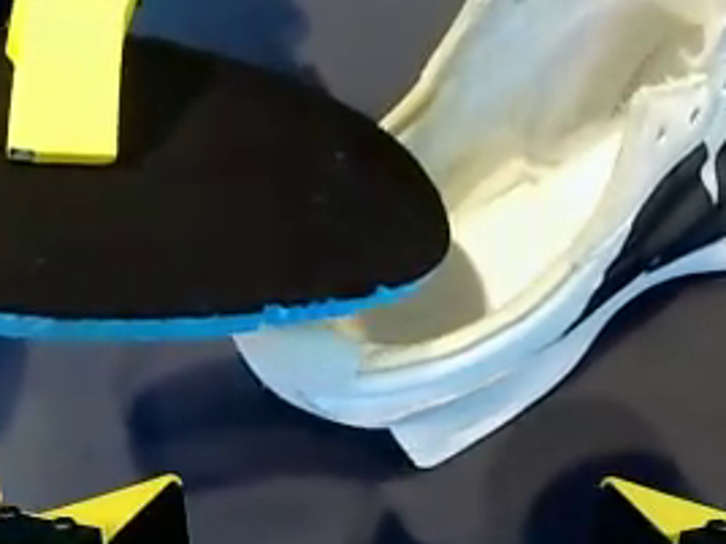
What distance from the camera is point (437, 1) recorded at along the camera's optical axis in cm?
29.2

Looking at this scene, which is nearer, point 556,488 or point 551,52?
point 551,52

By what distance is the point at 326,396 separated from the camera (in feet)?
0.482

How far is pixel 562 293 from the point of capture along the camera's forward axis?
13.8cm

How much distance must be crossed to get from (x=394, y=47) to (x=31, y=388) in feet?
0.975

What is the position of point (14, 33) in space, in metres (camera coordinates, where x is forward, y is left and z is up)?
(0.092, 0.071, 0.048)

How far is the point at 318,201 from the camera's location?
0.116 m

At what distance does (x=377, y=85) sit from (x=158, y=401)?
197 millimetres

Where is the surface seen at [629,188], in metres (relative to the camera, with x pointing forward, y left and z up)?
(0.123, -0.063, 0.020)

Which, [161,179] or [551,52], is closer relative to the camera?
[161,179]

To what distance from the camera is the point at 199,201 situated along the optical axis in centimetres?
10.0

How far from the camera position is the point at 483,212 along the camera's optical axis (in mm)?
204

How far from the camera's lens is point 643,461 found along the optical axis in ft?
0.610

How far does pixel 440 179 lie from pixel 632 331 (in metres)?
0.096

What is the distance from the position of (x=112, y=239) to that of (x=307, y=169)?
0.160 ft

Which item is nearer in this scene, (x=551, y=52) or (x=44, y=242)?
(x=44, y=242)

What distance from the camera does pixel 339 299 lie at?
100 mm

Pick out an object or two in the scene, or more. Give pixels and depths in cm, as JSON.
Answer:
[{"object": "insole", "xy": [4, 198], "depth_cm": 8.0}, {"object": "shoe", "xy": [627, 161], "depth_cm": 12.0}]
